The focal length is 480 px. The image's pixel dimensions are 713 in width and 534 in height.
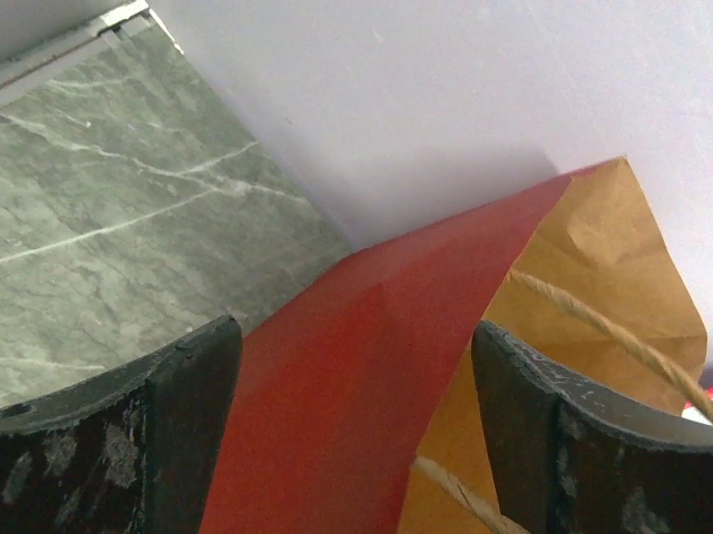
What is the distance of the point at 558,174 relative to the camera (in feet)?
1.02

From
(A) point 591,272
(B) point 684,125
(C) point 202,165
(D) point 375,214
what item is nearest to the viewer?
(B) point 684,125

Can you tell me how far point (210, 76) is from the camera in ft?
1.29

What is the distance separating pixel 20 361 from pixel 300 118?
25.4 centimetres

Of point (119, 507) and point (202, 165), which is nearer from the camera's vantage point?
point (119, 507)

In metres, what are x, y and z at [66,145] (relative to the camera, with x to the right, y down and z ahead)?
(-0.192, -0.081, 0.324)

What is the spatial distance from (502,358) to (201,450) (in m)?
0.07

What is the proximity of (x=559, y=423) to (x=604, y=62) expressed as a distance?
24.5 cm

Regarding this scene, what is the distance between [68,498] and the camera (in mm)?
67

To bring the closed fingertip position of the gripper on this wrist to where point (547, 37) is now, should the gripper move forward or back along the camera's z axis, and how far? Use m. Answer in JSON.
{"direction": "forward", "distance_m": 0.110}

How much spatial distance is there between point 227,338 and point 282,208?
11.44 inches

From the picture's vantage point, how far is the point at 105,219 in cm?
33.0

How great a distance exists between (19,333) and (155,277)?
0.09 m

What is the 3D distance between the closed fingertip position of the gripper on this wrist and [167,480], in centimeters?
6.9

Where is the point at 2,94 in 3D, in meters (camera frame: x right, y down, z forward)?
(-0.224, -0.110, 0.311)

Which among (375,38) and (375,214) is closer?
(375,38)

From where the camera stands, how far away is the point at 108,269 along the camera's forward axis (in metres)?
0.33

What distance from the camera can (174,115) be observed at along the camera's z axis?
37.2cm

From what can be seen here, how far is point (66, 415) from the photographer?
0.07m

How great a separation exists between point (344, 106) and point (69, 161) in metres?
0.19

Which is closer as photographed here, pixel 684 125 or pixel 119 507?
pixel 119 507

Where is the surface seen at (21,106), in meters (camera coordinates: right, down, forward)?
(-0.213, -0.103, 0.312)

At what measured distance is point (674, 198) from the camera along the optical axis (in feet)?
0.93

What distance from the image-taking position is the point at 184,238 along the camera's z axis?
360 mm

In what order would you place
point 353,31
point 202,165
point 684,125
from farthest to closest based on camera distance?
point 202,165 > point 353,31 > point 684,125

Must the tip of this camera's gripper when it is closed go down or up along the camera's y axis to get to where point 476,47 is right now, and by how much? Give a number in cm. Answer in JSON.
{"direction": "up", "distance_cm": 14.9}

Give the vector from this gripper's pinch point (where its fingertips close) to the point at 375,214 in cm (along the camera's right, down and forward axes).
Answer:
(1.8, -6.4, 26.8)
